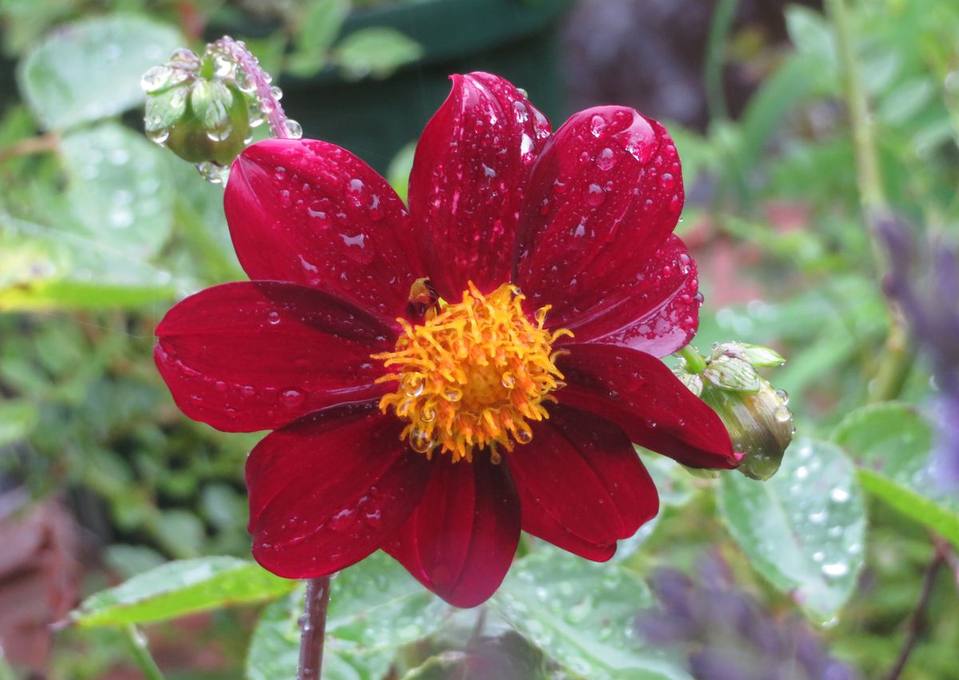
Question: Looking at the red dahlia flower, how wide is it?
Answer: Roughly 7.3cm.

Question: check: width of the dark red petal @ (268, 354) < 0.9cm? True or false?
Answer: False.

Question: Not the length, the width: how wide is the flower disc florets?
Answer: Roughly 2.9cm.

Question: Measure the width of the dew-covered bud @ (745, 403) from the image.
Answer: Roughly 1.3cm.

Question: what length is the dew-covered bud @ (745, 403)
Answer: Roughly 2.1cm.

